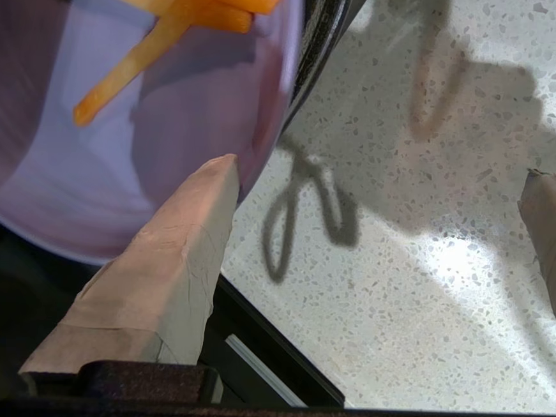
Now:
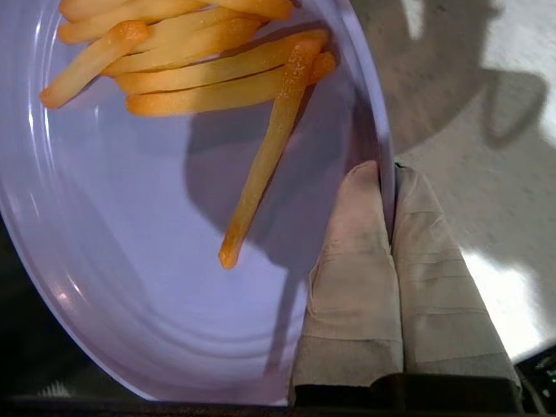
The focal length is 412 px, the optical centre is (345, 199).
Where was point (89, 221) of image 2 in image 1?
hidden
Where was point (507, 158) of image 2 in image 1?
out of view
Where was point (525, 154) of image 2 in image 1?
out of view
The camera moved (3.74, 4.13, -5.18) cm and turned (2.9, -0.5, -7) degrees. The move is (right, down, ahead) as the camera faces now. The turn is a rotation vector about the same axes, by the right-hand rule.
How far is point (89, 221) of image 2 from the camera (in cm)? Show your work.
In image 1: hidden, so can't triangulate
Depth ≈ 20.0 cm
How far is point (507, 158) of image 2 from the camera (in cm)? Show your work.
In image 1: out of view, so can't triangulate
Depth ≈ 22.2 cm
